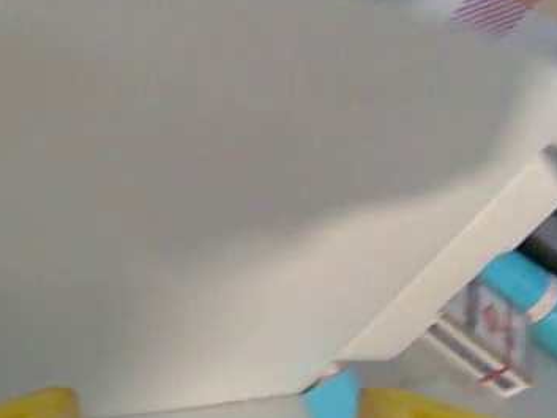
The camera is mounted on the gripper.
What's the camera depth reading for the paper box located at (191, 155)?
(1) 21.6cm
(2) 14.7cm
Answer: (2)
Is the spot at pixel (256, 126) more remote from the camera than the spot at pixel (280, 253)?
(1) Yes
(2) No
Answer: (2)
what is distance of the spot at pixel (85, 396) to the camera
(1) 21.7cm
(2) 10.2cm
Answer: (1)
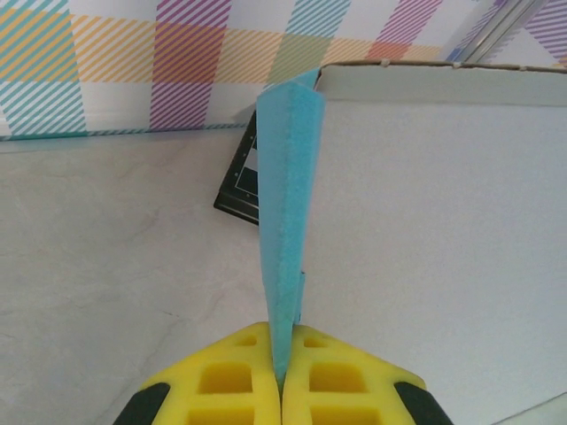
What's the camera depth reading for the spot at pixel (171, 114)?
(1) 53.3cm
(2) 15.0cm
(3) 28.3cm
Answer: (1)
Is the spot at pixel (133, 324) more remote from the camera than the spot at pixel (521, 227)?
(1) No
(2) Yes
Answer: (2)
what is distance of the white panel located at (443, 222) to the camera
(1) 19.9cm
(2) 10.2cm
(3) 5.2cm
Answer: (2)
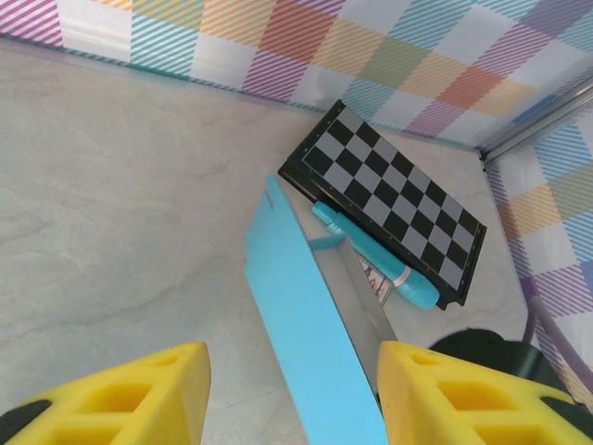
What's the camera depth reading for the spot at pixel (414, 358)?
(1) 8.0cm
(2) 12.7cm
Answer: (1)
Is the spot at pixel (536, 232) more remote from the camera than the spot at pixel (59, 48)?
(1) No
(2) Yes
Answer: (2)
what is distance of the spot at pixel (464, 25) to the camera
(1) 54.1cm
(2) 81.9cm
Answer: (1)
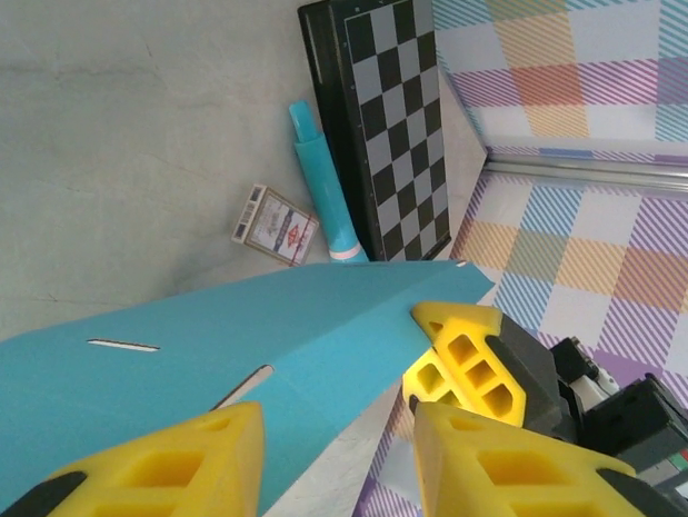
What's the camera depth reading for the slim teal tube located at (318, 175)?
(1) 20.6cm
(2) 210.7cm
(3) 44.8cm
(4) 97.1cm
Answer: (3)
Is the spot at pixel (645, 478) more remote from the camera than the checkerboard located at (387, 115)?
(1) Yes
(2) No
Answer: (2)
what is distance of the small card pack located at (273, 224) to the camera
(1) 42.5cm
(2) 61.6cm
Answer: (1)
